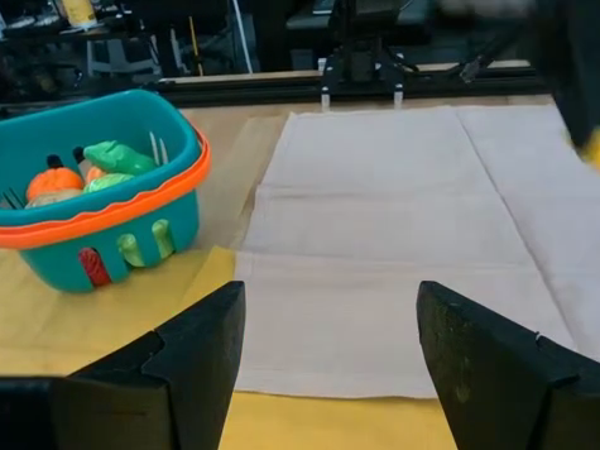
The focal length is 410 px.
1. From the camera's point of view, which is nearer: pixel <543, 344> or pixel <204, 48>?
pixel <543, 344>
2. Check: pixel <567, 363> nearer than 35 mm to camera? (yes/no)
no
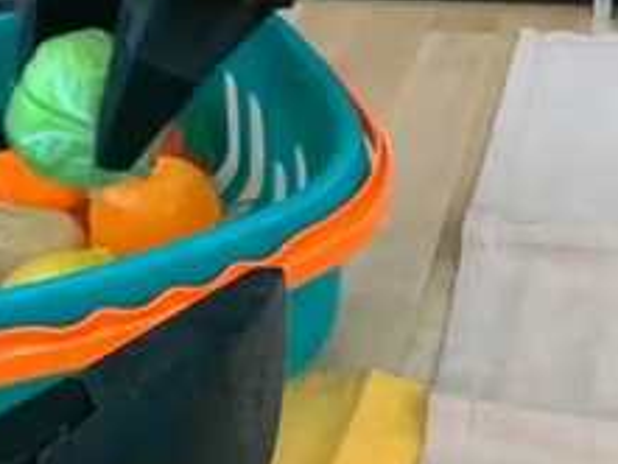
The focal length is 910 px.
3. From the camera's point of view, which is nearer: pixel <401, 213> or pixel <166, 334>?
pixel <166, 334>
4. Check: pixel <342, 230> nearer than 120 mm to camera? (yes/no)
no
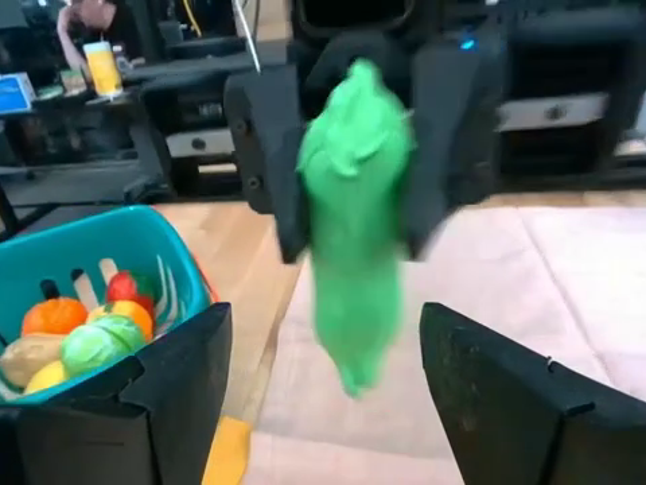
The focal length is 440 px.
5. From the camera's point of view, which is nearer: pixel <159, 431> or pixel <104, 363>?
pixel <159, 431>
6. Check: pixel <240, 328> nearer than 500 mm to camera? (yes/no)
yes
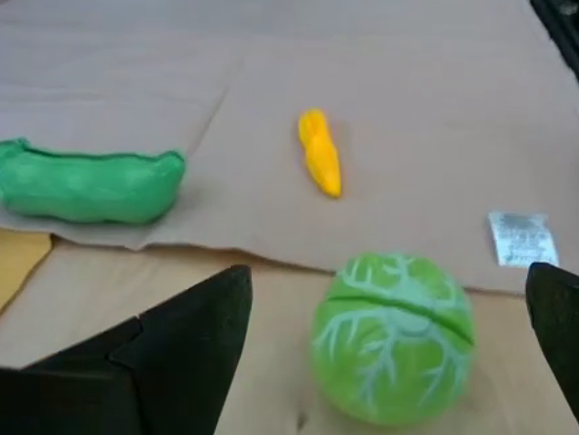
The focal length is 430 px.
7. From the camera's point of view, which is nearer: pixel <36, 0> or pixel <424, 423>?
pixel <424, 423>
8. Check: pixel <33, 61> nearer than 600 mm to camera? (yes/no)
yes
